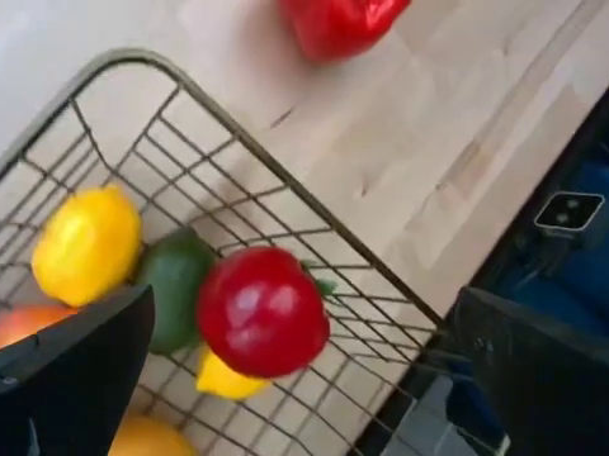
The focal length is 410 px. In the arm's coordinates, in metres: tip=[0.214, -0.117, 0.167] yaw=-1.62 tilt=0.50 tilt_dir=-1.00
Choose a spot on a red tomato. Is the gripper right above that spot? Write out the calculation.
Red tomato: pixel (263, 321)
Spot straight below the gripper: (176, 252)
Gap right in the image ≈ 0.024 m
Gap up in the image ≈ -0.025 m
Image right, in the arm's axes = (cos(yaw), sin(yaw)) = (cos(-1.62), sin(-1.62)) = (-0.049, -0.999)
Image up, in the arm's axes = (-sin(yaw), cos(yaw)) = (0.999, -0.049)
Move = gap right × image right + gap up × image up = 0.024 × (-0.049, -0.999) + (-0.025) × (0.999, -0.049) = (-0.026, -0.023) m
Goal = tip + move = (0.214, -0.117) + (-0.026, -0.023) = (0.188, -0.140) m
Length of the move = √((-0.026)² + (-0.023)²) = 0.035 m
Lined up (within 0.02 m)? 0.035 ≥ 0.02, so no
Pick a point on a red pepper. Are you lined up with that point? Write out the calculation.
Red pepper: pixel (339, 25)
Spot straight below the gripper: (176, 252)
Gap right in the image ≈ 0.095 m
Gap up in the image ≈ 0.133 m
Image right, in the arm's axes = (cos(yaw), sin(yaw)) = (cos(-1.62), sin(-1.62)) = (-0.049, -0.999)
Image up, in the arm's axes = (-sin(yaw), cos(yaw)) = (0.999, -0.049)
Move = gap right × image right + gap up × image up = 0.095 × (-0.049, -0.999) + 0.133 × (0.999, -0.049) = (0.128, -0.101) m
Goal = tip + move = (0.214, -0.117) + (0.128, -0.101) = (0.342, -0.218) m
Length of the move = √(0.128² + (-0.101)²) = 0.163 m
Lined up (within 0.02 m)? 0.163 ≥ 0.02, so no
